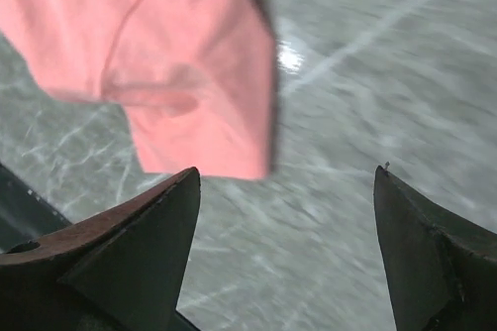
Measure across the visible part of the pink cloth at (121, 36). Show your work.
True span ≈ 19.8 cm
Opposite edges: (7, 36), (270, 36)
Span in the image = 270 − 7 = 263 px
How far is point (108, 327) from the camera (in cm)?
8.0
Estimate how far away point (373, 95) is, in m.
0.267
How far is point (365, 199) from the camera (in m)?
0.294
